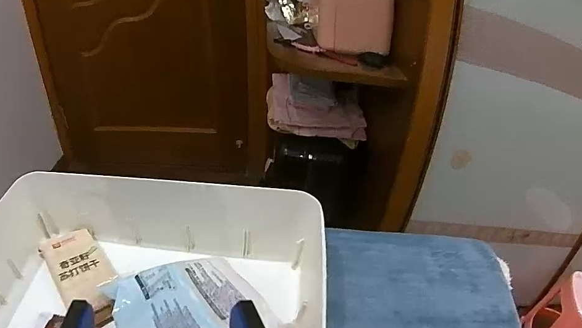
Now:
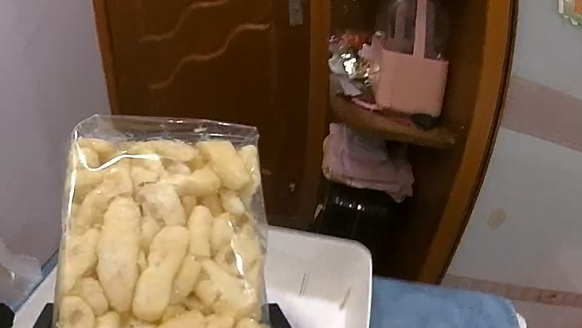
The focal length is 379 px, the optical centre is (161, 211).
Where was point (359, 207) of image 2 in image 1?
[311, 157]
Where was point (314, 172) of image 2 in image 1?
[260, 126]
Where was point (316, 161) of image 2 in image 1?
[261, 114]
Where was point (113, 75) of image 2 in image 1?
[43, 48]
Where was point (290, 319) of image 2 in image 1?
[234, 286]
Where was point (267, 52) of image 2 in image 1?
[200, 7]
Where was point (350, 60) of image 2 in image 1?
[288, 6]
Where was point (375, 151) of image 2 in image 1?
[322, 97]
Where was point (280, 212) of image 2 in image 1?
[229, 170]
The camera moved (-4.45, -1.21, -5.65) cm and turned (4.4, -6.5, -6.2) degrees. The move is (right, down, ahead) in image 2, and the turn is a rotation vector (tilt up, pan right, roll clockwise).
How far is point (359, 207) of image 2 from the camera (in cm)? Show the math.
Match in image 1: (311, 157)
Lens distortion: too large to triangulate
Depth by eye ~ 98.6 cm
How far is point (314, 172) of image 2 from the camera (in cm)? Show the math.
Match in image 1: (260, 126)
Lens distortion: too large to triangulate
Depth by eye ~ 142.4 cm
